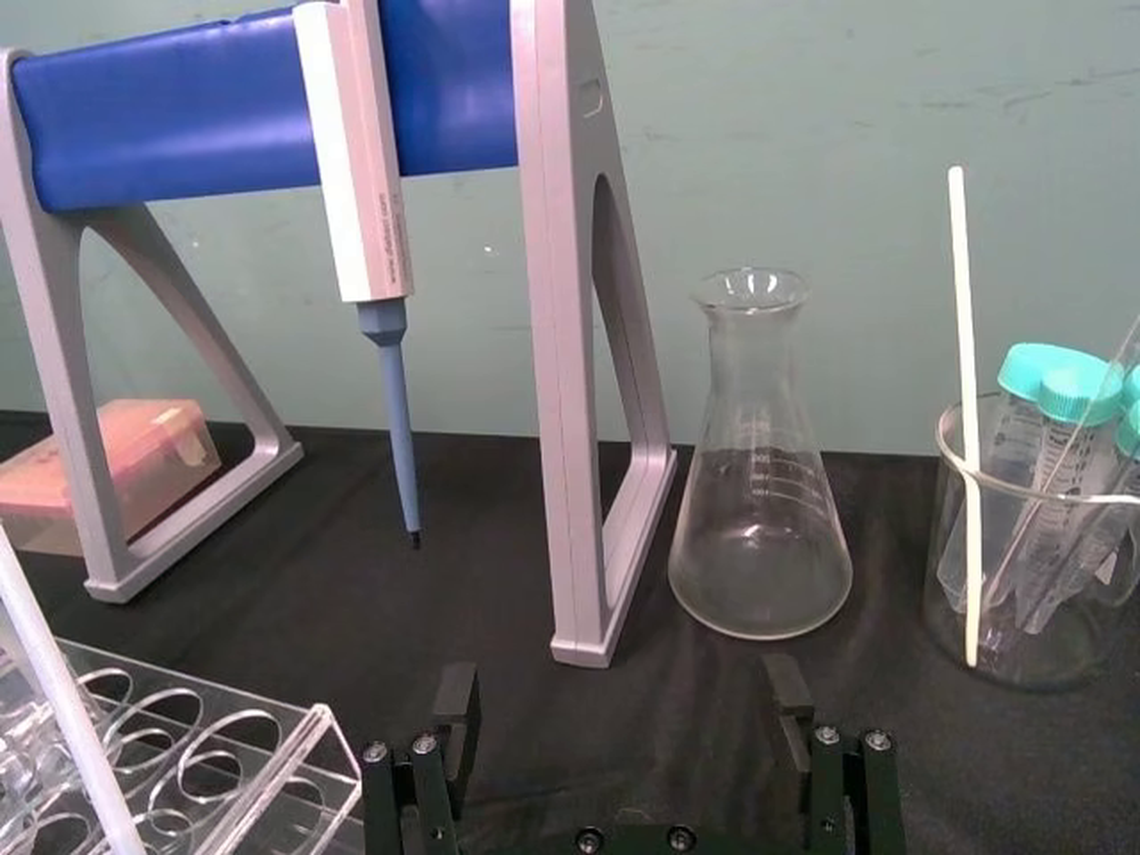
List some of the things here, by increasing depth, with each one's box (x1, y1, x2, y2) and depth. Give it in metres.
- white plastic stick: [0, 525, 146, 855]; 0.203 m
- white and blue pipette: [292, 2, 420, 549]; 0.240 m
- glass beaker: [923, 404, 1140, 689]; 0.256 m
- glass beaker: [670, 267, 853, 639]; 0.289 m
- pipette stand: [0, 50, 303, 602]; 0.341 m
- orange pipette tip box: [0, 399, 219, 556]; 0.473 m

